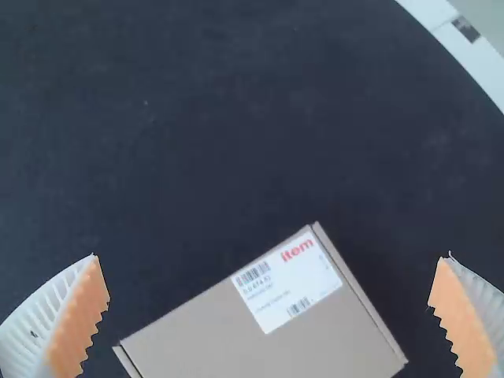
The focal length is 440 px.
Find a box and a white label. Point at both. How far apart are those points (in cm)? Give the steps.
Box: at (293, 315), depth ≈ 27.2 cm
White label: at (279, 287), depth ≈ 27.7 cm
Difference across the image ≈ 2.0 cm
Depth difference = 27.7 - 27.2 = 0.5 cm
Straight-line distance = √(difference across the image² + depth difference²) = √(2.0² + 0.5²) = 2.1 cm
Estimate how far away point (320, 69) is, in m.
0.471
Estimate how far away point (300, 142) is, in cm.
43.5
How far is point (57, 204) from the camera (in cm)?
37.0
